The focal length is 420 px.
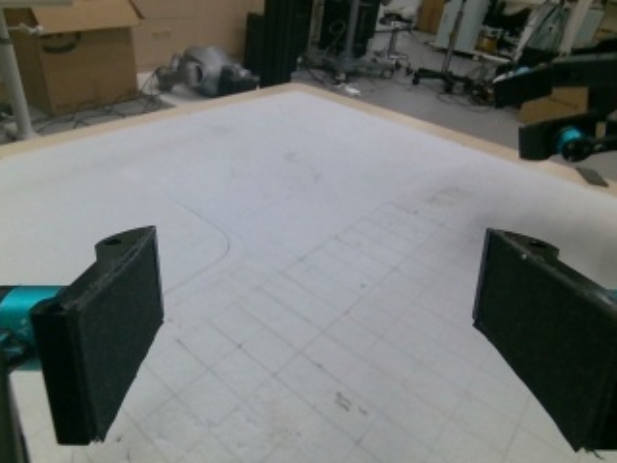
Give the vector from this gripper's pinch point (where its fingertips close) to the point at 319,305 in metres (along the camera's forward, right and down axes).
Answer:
(0.125, 0.004, 0.036)

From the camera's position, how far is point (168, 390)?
0.18 meters

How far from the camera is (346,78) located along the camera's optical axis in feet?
10.90

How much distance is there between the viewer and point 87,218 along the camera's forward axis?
0.910 feet

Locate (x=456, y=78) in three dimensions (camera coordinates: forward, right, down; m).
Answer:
(3.329, 1.138, -1.194)

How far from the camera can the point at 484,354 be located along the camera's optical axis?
226 mm

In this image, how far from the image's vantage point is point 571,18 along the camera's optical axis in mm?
2928

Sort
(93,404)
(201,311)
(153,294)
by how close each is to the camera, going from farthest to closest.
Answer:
(201,311), (153,294), (93,404)

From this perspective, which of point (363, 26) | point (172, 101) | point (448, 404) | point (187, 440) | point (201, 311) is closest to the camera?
point (187, 440)

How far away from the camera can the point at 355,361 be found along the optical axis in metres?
0.21

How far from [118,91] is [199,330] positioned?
2448mm

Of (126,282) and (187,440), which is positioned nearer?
(126,282)

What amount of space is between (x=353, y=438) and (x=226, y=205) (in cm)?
19.4

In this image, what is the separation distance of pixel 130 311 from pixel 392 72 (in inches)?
151.30

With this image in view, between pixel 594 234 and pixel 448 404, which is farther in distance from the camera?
pixel 594 234

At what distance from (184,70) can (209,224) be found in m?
2.39

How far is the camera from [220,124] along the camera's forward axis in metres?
0.46

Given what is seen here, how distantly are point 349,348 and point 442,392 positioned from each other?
0.05m

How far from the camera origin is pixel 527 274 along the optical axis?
8.7 cm

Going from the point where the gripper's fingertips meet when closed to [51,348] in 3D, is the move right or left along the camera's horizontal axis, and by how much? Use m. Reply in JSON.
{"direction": "left", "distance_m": 0.041}

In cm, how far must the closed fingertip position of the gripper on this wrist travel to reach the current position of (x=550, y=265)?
5.3

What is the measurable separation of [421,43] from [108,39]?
293.2cm

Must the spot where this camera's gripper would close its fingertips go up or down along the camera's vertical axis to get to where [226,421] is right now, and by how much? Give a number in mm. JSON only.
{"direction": "down", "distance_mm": 73}

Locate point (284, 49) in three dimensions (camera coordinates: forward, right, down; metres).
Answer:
(1.404, -0.084, -0.616)

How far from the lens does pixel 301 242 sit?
28.8 cm

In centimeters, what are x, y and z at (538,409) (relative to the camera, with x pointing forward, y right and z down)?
(20.2, 10.6, 8.3)

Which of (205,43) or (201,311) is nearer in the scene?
(201,311)
